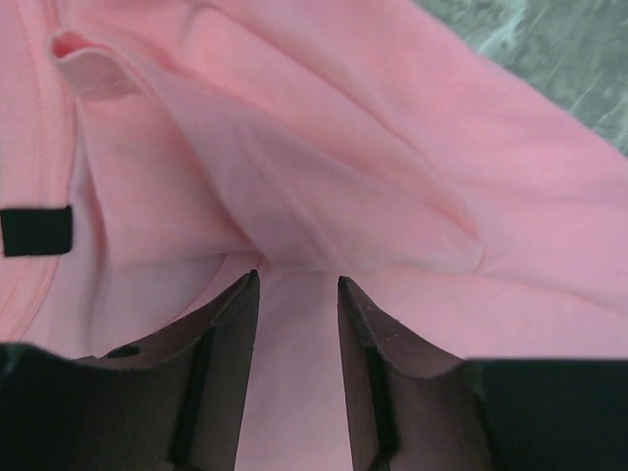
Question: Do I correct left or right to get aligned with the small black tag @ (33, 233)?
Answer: left

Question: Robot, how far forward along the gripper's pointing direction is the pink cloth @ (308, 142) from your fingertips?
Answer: around 0.040 meters

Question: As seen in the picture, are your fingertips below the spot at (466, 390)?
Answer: no

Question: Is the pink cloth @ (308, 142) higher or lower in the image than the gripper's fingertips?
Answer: higher

